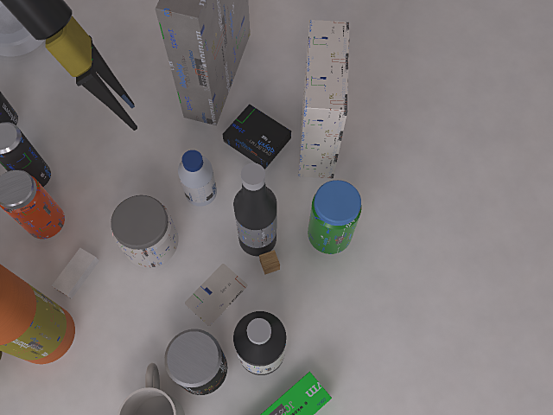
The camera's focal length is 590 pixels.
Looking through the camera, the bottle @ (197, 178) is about 34 in away.
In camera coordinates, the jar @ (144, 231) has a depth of 33 in.
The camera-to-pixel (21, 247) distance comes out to 36 in.
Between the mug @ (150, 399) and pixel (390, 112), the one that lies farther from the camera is pixel (390, 112).
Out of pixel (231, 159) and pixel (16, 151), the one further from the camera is pixel (231, 159).
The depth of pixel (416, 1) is 44 in.
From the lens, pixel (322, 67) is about 32 in away.
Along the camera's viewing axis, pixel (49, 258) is 36 in out.
